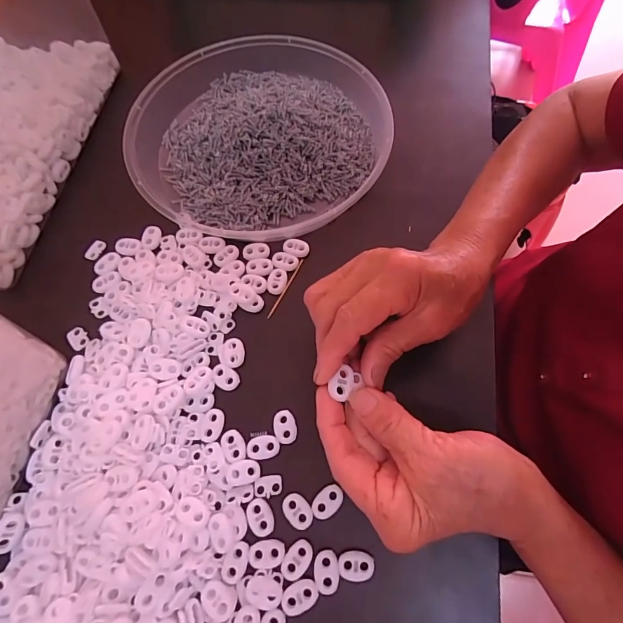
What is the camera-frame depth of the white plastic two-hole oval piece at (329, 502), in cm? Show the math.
Edges: (314, 516), (341, 489)
Actual size across the view ≈ 2.5 cm
Apparent size = sqrt((341 - 314)^2 + (516 - 489)^2) = 38 px
Focal length ≈ 390 px
Depth = focal length * actual size / apparent size = 390 * 2.5 / 38 = 25.7 cm
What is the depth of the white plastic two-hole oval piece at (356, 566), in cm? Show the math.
Edges: (338, 566), (374, 566)
Actual size across the view ≈ 2.3 cm
Apparent size = 374 - 338 = 36 px
Depth = focal length * actual size / apparent size = 390 * 2.3 / 36 = 24.9 cm
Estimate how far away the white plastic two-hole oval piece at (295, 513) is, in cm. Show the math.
Edges: (297, 493), (298, 530)
Actual size across the view ≈ 2.4 cm
Apparent size = sqrt((298 - 297)^2 + (530 - 493)^2) = 37 px
Depth = focal length * actual size / apparent size = 390 * 2.4 / 37 = 25.3 cm
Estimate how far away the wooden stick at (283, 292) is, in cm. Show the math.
Edges: (304, 257), (267, 319)
Actual size across the view ≈ 5.9 cm
Apparent size = sqrt((304 - 267)^2 + (319 - 257)^2) = 72 px
Depth = focal length * actual size / apparent size = 390 * 5.9 / 72 = 32.0 cm
